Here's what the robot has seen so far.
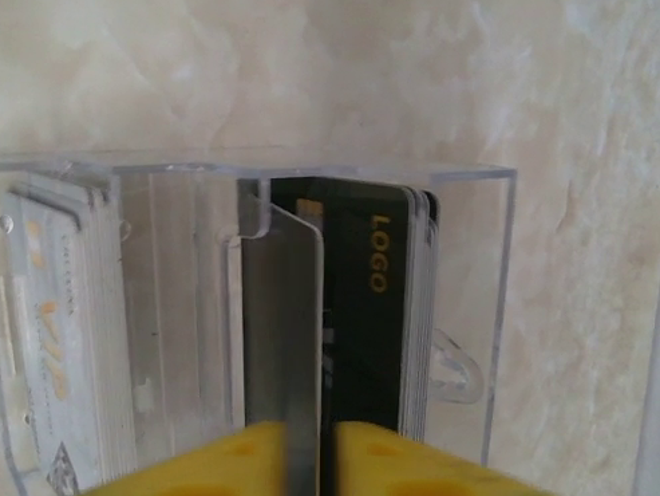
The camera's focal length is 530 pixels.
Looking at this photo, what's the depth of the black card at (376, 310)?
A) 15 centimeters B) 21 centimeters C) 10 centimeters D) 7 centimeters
C)
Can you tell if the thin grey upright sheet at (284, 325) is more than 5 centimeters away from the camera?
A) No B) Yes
B)
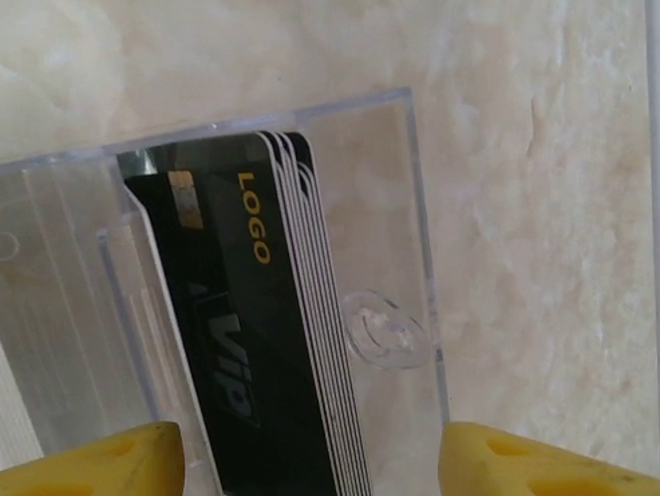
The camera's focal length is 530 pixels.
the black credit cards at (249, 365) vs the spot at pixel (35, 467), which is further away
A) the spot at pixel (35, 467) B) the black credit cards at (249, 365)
B)
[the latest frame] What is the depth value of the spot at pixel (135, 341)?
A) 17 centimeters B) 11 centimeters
A)
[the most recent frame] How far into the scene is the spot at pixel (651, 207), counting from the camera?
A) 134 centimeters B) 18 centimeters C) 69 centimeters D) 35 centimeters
D)
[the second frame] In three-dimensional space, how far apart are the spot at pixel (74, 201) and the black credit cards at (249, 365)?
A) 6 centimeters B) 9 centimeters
B)
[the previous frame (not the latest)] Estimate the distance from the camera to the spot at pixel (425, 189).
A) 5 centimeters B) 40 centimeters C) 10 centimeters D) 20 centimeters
C)
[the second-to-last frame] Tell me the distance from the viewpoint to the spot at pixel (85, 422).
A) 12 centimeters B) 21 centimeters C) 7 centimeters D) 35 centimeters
A)
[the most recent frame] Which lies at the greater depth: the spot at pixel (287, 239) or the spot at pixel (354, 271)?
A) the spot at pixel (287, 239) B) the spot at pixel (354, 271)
B)
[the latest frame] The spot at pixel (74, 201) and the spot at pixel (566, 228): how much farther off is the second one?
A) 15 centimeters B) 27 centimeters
A)
